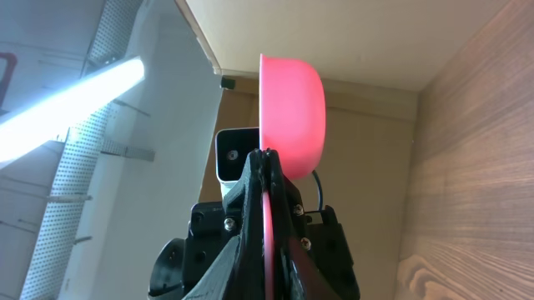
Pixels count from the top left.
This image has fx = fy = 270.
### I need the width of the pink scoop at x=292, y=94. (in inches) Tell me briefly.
The pink scoop at x=292, y=94 has a width of 1.3 in.

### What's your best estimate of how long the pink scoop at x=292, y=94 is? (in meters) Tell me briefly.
The span of the pink scoop at x=292, y=94 along its longest direction is 0.064 m.

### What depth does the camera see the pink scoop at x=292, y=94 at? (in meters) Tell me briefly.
The pink scoop at x=292, y=94 lies at roughly 0.135 m from the camera.

